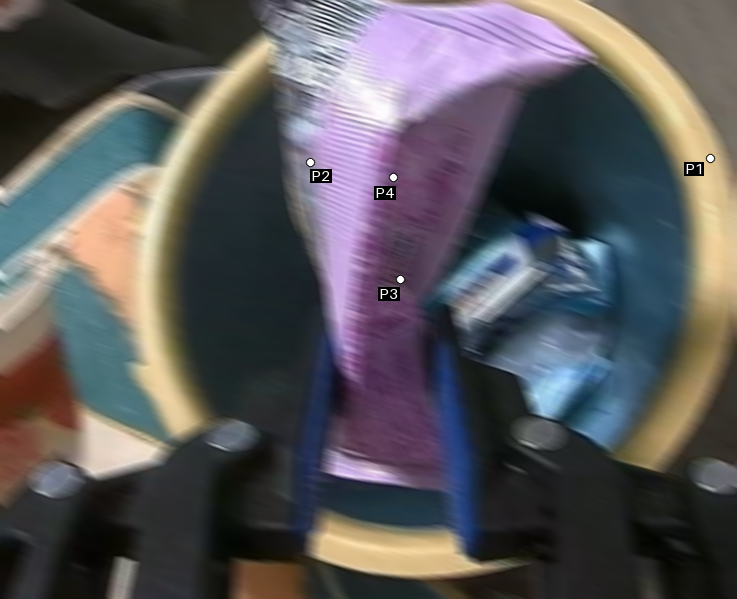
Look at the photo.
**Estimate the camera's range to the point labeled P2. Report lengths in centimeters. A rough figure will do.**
10

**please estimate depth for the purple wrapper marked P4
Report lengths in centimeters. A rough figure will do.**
9

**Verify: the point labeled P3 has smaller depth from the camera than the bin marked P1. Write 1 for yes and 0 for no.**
1

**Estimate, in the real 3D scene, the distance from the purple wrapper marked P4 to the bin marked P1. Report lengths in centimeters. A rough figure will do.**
16

